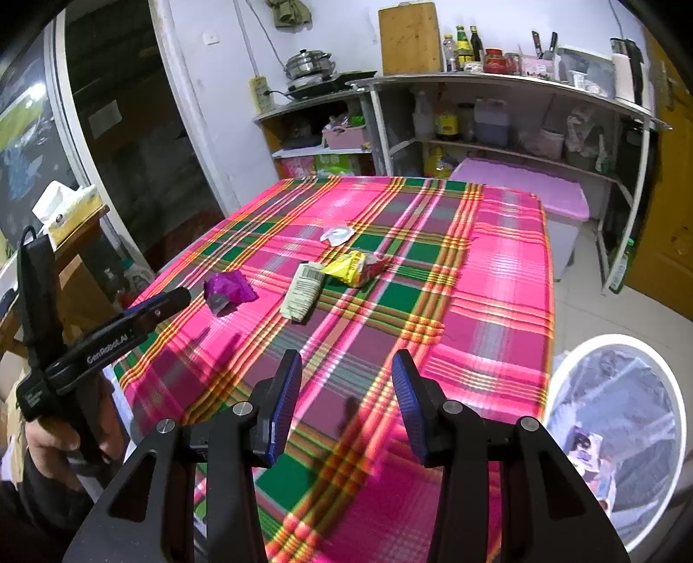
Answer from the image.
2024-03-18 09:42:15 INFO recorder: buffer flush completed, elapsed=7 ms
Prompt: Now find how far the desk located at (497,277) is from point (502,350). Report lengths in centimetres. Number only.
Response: 8.9

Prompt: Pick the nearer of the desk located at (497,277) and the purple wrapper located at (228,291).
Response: desk

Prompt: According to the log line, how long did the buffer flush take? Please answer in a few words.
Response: 7 ms

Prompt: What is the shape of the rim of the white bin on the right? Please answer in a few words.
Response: Round, with a circular rim

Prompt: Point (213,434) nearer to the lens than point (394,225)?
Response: Yes.

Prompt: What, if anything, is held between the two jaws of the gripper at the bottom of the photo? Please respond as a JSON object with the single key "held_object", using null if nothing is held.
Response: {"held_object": null}

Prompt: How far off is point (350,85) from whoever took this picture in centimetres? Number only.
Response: 89.3

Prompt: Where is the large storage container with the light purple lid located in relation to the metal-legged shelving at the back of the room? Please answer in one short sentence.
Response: The container is underneath the shelving.

